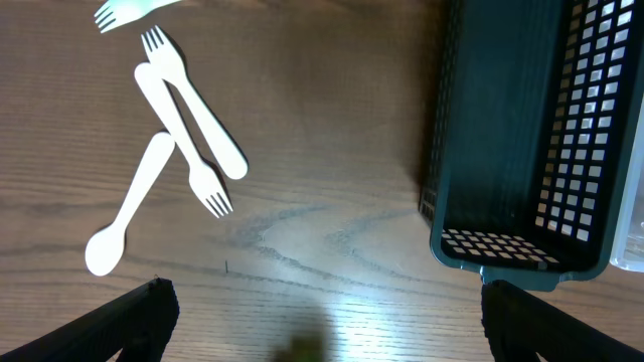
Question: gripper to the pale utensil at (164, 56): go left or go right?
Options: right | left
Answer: left

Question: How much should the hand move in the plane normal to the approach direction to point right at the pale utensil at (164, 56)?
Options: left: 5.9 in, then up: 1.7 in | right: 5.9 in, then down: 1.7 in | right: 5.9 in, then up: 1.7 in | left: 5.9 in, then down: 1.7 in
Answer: left: 5.9 in, then up: 1.7 in

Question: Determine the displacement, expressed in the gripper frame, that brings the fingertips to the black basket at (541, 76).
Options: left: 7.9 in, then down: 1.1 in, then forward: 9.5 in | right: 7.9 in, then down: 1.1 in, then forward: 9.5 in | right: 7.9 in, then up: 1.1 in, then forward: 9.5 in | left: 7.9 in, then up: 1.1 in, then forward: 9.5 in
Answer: right: 7.9 in, then up: 1.1 in, then forward: 9.5 in

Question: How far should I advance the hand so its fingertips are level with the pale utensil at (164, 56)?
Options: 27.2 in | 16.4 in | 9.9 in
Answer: 9.9 in

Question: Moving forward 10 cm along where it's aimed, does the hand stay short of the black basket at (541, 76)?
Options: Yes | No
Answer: Yes

